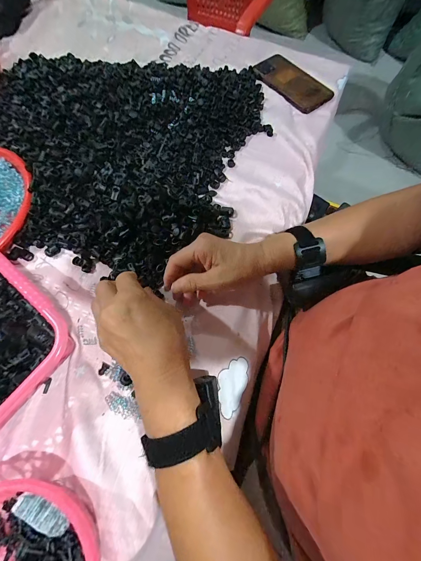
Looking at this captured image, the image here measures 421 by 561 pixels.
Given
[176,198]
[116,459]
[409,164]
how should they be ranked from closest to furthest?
[116,459], [176,198], [409,164]

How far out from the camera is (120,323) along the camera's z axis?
0.241 metres

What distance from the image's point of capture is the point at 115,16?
58.0 centimetres

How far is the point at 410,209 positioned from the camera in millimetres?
290

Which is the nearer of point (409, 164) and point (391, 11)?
point (409, 164)

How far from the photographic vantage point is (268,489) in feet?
1.074

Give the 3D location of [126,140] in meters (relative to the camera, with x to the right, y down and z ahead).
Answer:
(-0.144, -0.242, 0.427)

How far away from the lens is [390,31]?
1.233 m

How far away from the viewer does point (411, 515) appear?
16.1cm

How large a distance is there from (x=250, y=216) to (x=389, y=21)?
1.674 m

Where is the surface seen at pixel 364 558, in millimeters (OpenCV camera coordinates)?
(101, 180, 173)

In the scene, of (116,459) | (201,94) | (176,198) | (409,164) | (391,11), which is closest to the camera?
(116,459)

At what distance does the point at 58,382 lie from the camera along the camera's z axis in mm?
332

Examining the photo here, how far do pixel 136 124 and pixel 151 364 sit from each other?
0.410m

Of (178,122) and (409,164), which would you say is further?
(409,164)

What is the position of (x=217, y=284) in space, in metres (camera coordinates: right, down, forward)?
(0.009, 0.003, 0.295)

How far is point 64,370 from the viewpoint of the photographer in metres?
0.338

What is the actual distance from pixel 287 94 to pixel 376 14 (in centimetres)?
135.2

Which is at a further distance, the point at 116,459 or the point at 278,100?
the point at 278,100

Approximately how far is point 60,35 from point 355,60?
150.1cm

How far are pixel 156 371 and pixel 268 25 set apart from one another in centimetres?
194.3

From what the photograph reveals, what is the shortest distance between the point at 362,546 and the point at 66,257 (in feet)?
1.424

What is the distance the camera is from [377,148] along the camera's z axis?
1.077 meters
